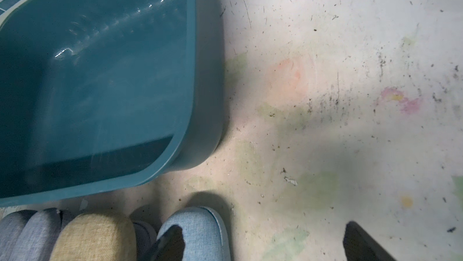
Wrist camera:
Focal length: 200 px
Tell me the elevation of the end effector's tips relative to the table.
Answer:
7.3cm
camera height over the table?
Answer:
17.1cm
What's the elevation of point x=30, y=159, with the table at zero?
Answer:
1.8cm
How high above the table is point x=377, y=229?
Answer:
0.0cm
